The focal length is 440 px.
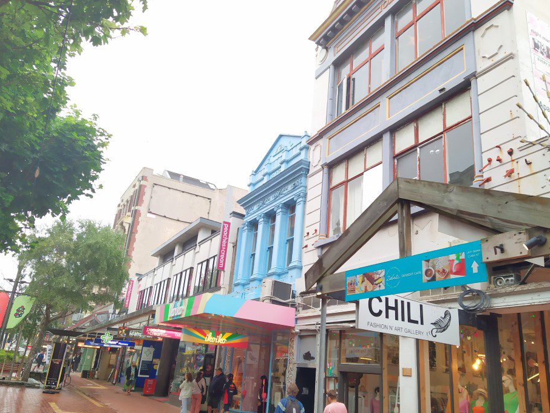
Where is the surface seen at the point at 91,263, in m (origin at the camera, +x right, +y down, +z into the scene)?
(-11.55, 3.59, 27.75)

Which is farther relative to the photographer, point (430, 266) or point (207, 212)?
point (207, 212)

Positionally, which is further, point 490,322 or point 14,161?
point 14,161

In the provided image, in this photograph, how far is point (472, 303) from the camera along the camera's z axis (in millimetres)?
7730

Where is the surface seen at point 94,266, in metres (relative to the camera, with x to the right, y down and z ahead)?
(-11.45, 3.80, 27.87)

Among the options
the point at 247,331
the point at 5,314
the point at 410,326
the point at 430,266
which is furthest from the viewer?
the point at 5,314

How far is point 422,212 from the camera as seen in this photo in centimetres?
945

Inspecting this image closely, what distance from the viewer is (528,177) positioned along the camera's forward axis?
7417 millimetres

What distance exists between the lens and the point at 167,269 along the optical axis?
30966 millimetres

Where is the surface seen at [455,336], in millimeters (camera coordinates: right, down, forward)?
(2969, 2132, 7206)

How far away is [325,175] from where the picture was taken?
44.9ft

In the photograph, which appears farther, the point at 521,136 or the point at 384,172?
the point at 384,172

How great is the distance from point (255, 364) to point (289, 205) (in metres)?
5.97

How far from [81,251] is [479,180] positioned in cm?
2494

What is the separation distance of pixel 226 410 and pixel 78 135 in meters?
9.35

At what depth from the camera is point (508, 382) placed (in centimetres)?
746

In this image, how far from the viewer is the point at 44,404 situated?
606 inches

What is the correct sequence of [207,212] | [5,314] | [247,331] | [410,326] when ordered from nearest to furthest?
1. [410,326]
2. [247,331]
3. [5,314]
4. [207,212]

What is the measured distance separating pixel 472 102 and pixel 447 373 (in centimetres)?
538

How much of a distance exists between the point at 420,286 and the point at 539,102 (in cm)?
505

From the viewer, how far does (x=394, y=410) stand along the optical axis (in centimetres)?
919

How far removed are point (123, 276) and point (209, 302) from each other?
1911 centimetres

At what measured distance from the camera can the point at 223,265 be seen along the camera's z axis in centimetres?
2051
